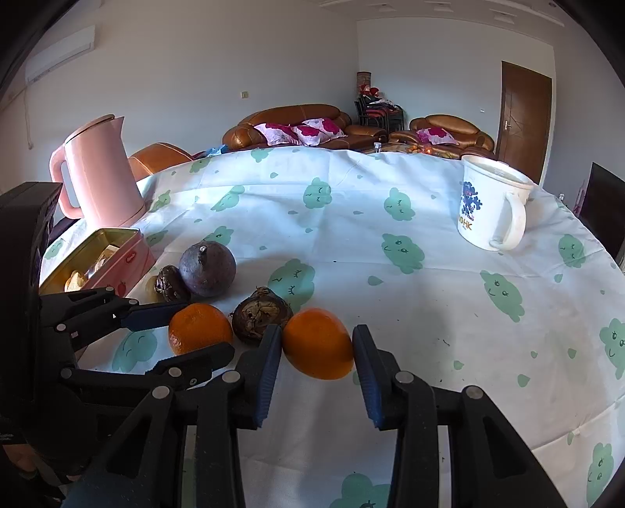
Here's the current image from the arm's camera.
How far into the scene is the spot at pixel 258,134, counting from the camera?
2.19m.
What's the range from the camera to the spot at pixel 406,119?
3.36m.
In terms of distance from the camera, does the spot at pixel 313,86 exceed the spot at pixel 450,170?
Yes.
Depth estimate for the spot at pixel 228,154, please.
0.41m.
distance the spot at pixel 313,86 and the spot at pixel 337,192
3.62m.
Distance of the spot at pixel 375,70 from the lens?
3.14m.
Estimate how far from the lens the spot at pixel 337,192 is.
0.35m.
